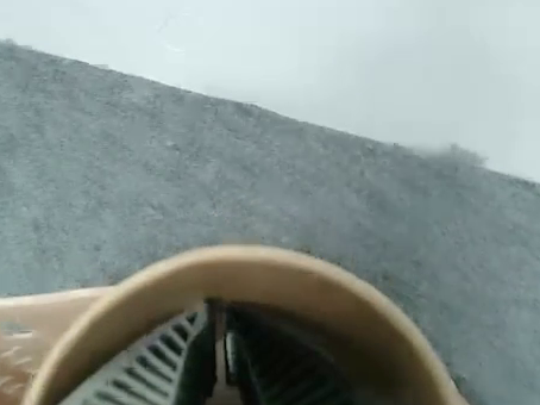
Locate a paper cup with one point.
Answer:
[292,269]

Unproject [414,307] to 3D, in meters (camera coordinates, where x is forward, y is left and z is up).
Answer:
(0.303, -0.083, -0.060)

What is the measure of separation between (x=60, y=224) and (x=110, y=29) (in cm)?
13.0

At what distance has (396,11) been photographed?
0.300 m

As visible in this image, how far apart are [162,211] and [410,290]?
15.2 centimetres

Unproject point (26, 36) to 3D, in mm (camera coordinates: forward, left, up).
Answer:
(359, 157, 107)

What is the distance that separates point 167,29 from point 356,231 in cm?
17.0

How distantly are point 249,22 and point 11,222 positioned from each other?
17.9cm

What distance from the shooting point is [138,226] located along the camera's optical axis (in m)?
0.311

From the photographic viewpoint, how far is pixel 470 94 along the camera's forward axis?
32.4 centimetres

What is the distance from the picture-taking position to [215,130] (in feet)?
1.114

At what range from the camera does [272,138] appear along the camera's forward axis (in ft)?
1.114

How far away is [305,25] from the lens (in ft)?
1.044

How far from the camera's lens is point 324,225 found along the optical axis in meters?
0.319

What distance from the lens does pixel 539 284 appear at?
0.313 m
